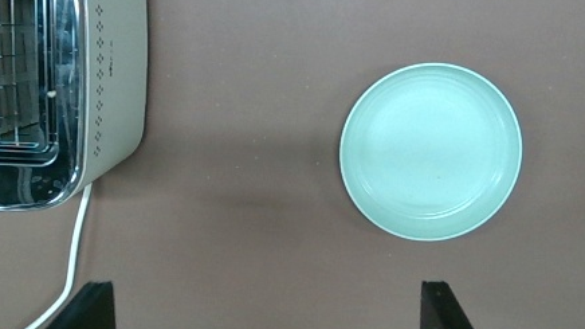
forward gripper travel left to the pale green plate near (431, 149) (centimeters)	41.7
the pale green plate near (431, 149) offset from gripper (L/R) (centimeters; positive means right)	15.4
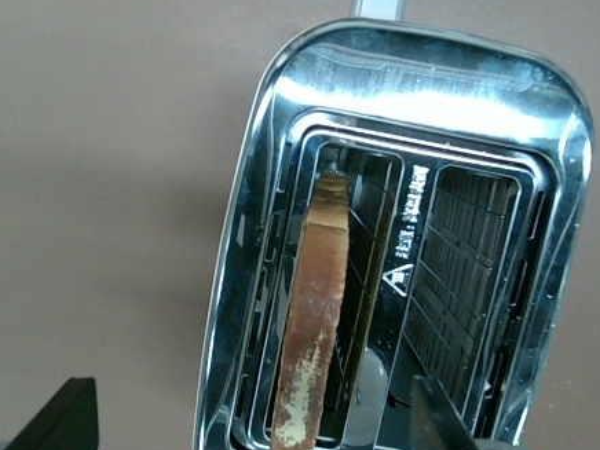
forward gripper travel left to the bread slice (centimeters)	2.9
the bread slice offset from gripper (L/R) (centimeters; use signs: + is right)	1.9
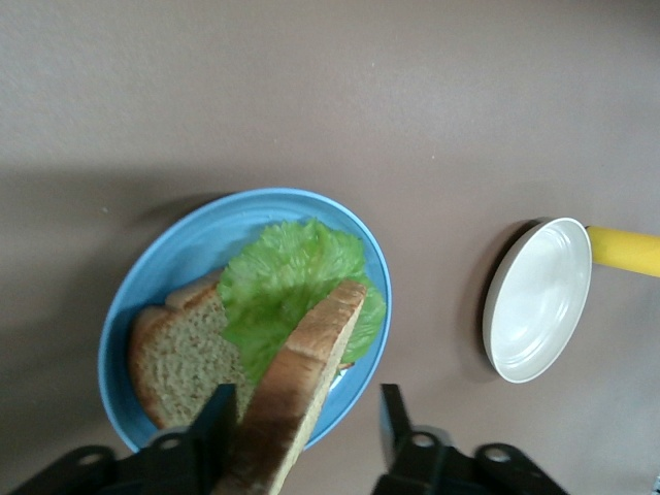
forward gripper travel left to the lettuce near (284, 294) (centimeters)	9.1
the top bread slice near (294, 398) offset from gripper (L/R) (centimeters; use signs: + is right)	-0.3
